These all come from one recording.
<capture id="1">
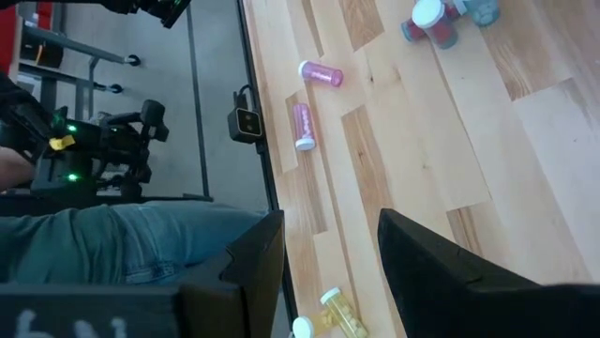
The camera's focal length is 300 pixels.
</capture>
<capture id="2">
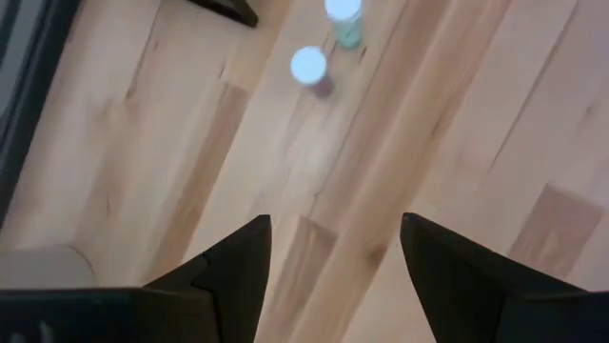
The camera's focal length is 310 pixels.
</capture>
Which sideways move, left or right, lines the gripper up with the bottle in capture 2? right
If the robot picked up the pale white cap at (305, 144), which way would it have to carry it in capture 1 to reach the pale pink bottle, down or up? up
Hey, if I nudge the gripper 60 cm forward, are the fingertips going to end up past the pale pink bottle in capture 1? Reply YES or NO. YES
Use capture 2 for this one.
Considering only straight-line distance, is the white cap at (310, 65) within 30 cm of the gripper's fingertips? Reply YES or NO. YES
